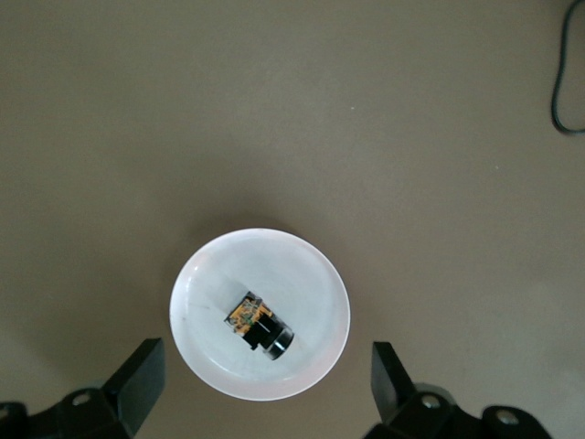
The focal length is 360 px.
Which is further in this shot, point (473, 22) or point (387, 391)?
point (473, 22)

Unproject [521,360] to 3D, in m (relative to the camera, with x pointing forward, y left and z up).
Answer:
(0.381, -0.246, -0.152)

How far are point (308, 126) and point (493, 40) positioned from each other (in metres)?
0.198

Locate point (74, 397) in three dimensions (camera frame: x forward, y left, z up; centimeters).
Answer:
(10.5, 6.6, -5.3)

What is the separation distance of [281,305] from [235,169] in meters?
0.149

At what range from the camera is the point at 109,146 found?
0.357m

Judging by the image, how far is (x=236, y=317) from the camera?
351 mm

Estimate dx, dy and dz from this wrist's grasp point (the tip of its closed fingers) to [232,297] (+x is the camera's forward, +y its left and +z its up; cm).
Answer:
(20.8, 5.4, -2.1)

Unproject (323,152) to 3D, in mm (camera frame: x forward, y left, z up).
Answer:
(356, -28, 69)

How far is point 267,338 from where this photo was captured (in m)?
0.348

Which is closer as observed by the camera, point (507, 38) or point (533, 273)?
point (507, 38)

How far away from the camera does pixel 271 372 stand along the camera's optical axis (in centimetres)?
37.8

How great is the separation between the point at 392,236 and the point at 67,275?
34.7 centimetres

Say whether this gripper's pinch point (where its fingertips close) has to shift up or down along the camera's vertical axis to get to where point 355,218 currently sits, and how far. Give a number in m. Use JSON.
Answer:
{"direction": "up", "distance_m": 0.063}

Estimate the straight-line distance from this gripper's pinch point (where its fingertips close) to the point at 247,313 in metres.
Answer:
0.193

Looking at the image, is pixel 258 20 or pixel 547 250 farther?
pixel 547 250

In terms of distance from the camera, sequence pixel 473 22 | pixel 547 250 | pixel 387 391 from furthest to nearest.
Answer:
pixel 547 250
pixel 473 22
pixel 387 391

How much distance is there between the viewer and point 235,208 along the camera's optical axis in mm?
364

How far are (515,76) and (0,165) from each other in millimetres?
528

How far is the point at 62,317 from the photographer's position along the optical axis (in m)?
0.379

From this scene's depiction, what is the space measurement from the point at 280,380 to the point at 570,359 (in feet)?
1.034

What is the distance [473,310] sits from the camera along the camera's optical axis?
0.374m

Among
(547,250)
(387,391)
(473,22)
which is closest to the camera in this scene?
(387,391)

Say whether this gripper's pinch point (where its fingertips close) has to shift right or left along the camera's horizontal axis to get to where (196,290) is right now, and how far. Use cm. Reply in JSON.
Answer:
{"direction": "left", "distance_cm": 9.2}

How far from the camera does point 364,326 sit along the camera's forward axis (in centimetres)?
37.8

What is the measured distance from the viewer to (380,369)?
131 millimetres

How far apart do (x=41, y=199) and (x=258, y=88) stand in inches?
9.95
